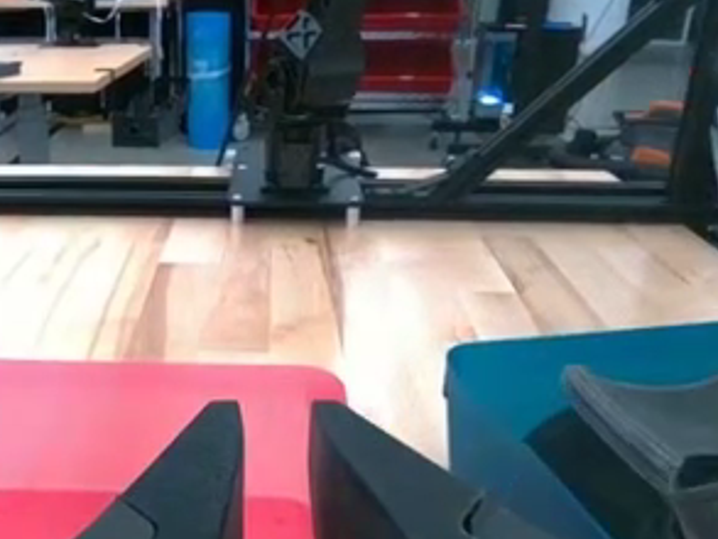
Depth to the spot at pixel <123, 109>, please.
A) 571 mm
B) 1254 mm
C) 2756 mm
D) 6055 mm
Answer: C) 2756 mm
Is the spot at pixel <72, 481> out past 500 mm from the camera?
A) No
B) Yes
Answer: A) No
When you look at this picture and think about how far things are from the camera, which would you say is nearer, the spot at pixel <302, 415> or the spot at pixel <126, 349>?
A) the spot at pixel <126, 349>
B) the spot at pixel <302, 415>
Answer: B) the spot at pixel <302, 415>
Which of the spot at pixel <444, 84> and the spot at pixel <366, 295> is at the front, depth-wise?
A) the spot at pixel <444, 84>
B) the spot at pixel <366, 295>
Answer: B) the spot at pixel <366, 295>
Length of the straight line joining the spot at pixel <444, 84> and the spot at pixel <302, 415>?
A) 19268 mm
B) 4590 mm
C) 9404 mm
D) 2240 mm
Answer: B) 4590 mm
what is distance of the spot at pixel <513, 172> to the camera
A) 882 mm
B) 620 mm
Answer: A) 882 mm
What is the distance between the spot at pixel <366, 295> and the spot at pixel <72, 481>, measured point to point?
A) 309 mm
B) 627 mm
Answer: A) 309 mm
